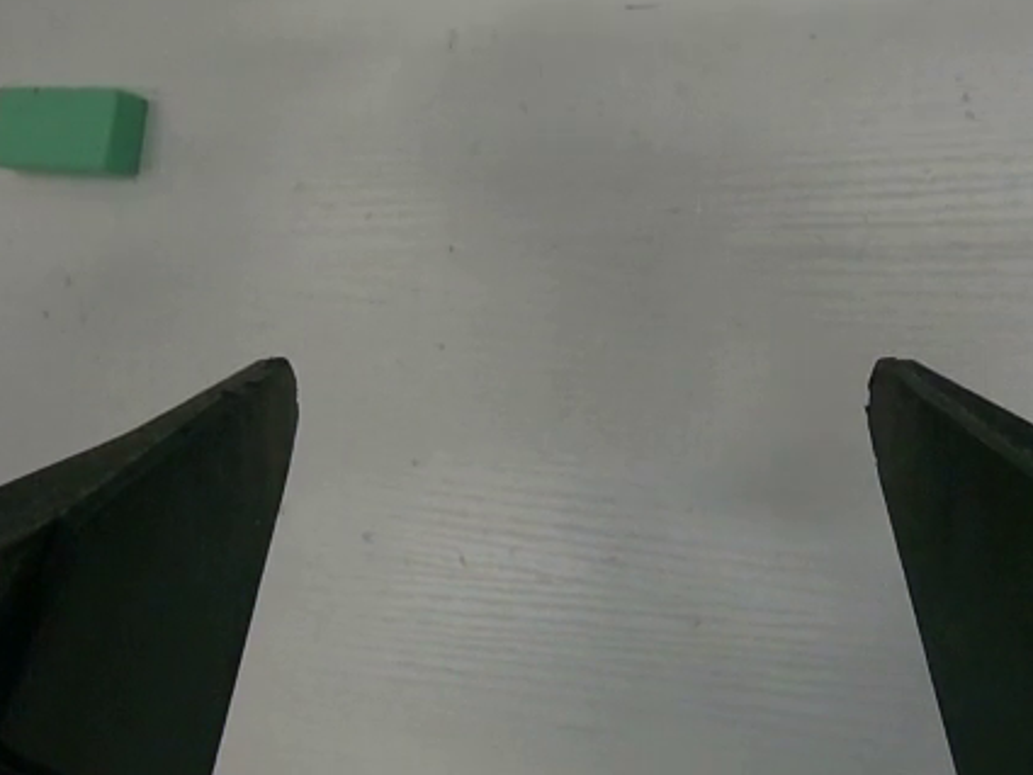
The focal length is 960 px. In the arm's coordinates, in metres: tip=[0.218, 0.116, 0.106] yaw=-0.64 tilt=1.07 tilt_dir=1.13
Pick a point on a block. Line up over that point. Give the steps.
Block: pixel (49, 129)
Spot straight below the gripper: (739, 378)
Error right in the picture ≈ -0.241 m
Error up in the picture ≈ 0.089 m
Picture right, in the arm's axes = (cos(yaw), sin(yaw)) = (cos(-0.64), sin(-0.64)) = (0.802, -0.597)
Picture up, in the arm's axes = (-sin(yaw), cos(yaw)) = (0.597, 0.802)
Move = error right * picture right + error up * picture up = -0.241 * (0.802, -0.597) + 0.089 * (0.597, 0.802) = (-0.140, 0.215) m
Target = tip + move = (0.218, 0.116) + (-0.140, 0.215) = (0.078, 0.331) m
Distance to move = sqrt((-0.140)^2 + 0.215^2) = 0.257 m
Lined up to begin with (within 0.02 m)? 0.257 >= 0.02, so no
